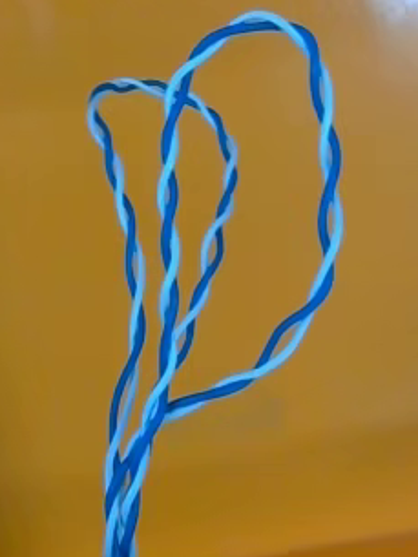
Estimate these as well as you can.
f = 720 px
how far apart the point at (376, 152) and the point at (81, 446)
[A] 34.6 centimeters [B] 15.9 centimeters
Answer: B
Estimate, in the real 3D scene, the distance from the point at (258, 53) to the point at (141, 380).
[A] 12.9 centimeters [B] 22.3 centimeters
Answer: A
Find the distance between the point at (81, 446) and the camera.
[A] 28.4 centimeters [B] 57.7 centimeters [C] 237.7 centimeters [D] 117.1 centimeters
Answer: A
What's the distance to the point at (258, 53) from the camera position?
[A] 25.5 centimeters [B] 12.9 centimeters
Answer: A
